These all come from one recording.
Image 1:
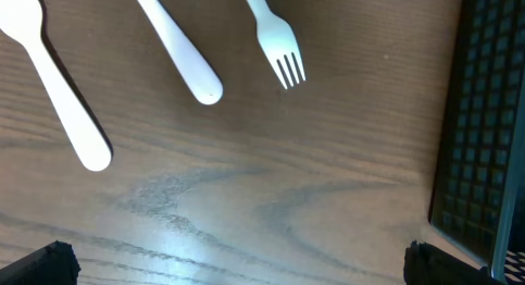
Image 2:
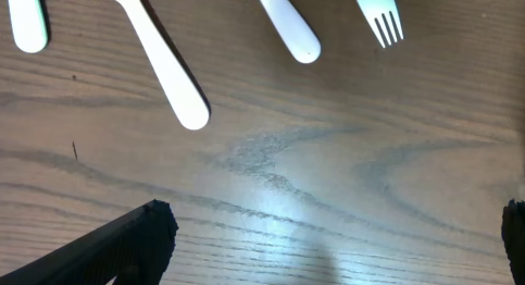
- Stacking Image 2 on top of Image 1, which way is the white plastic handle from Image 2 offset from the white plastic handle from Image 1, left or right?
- Right
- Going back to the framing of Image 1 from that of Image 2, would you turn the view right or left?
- Right
